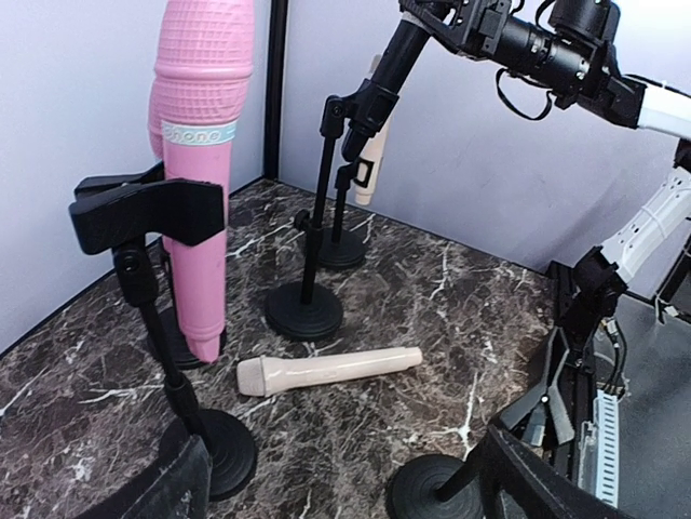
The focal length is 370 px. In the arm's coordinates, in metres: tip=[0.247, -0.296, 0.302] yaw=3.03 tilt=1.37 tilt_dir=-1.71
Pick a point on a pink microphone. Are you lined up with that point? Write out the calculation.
Pink microphone: pixel (207, 35)
Spot straight below the gripper: below the image
Error right in the image ≈ -0.062 m
Error up in the image ≈ 0.106 m
Image right, in the arm's axes = (cos(yaw), sin(yaw)) = (cos(3.03), sin(3.03)) = (-0.994, 0.111)
Image up, in the arm's axes = (-sin(yaw), cos(yaw)) = (-0.111, -0.994)
Move = error right × image right + error up × image up = -0.062 × (-0.994, 0.111) + 0.106 × (-0.111, -0.994) = (0.050, -0.112) m
Goal = tip + move = (0.247, -0.296) + (0.050, -0.112) = (0.297, -0.408) m
Distance to move = √(0.050² + (-0.112)²) = 0.123 m
Lined up (within 0.02 m)? 0.123 ≥ 0.02, so no
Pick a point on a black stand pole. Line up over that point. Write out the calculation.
Black stand pole: pixel (303, 310)
Spot straight below the gripper: below the image
Error right in the image ≈ -0.024 m
Error up in the image ≈ 0.340 m
Image right, in the arm's axes = (cos(yaw), sin(yaw)) = (cos(3.03), sin(3.03)) = (-0.994, 0.111)
Image up, in the arm's axes = (-sin(yaw), cos(yaw)) = (-0.111, -0.994)
Move = error right × image right + error up × image up = -0.024 × (-0.994, 0.111) + 0.340 × (-0.111, -0.994) = (-0.014, -0.341) m
Goal = tip + move = (0.247, -0.296) + (-0.014, -0.341) = (0.233, -0.637) m
Distance to move = √((-0.014)² + (-0.341)²) = 0.341 m
Already lined up (within 0.02 m)? 0.341 ≥ 0.02, so no
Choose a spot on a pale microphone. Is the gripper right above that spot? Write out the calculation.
Pale microphone: pixel (265, 375)
Spot straight below the gripper: below the image
Error right in the image ≈ -0.060 m
Error up in the image ≈ 0.202 m
Image right, in the arm's axes = (cos(yaw), sin(yaw)) = (cos(3.03), sin(3.03)) = (-0.994, 0.111)
Image up, in the arm's axes = (-sin(yaw), cos(yaw)) = (-0.111, -0.994)
Move = error right × image right + error up × image up = -0.060 × (-0.994, 0.111) + 0.202 × (-0.111, -0.994) = (0.037, -0.207) m
Goal = tip + move = (0.247, -0.296) + (0.037, -0.207) = (0.284, -0.503) m
Distance to move = √(0.037² + (-0.207)²) = 0.210 m
Lined up (within 0.02 m)? 0.210 ≥ 0.02, so no
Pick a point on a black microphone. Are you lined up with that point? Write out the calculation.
Black microphone: pixel (378, 94)
Spot straight below the gripper: below the image
Error right in the image ≈ 0.038 m
Error up in the image ≈ 0.349 m
Image right, in the arm's axes = (cos(yaw), sin(yaw)) = (cos(3.03), sin(3.03)) = (-0.994, 0.111)
Image up, in the arm's axes = (-sin(yaw), cos(yaw)) = (-0.111, -0.994)
Move = error right × image right + error up × image up = 0.038 × (-0.994, 0.111) + 0.349 × (-0.111, -0.994) = (-0.077, -0.343) m
Goal = tip + move = (0.247, -0.296) + (-0.077, -0.343) = (0.170, -0.639) m
Distance to move = √((-0.077)² + (-0.343)²) = 0.352 m
Lined up (within 0.02 m)? 0.352 ≥ 0.02, so no
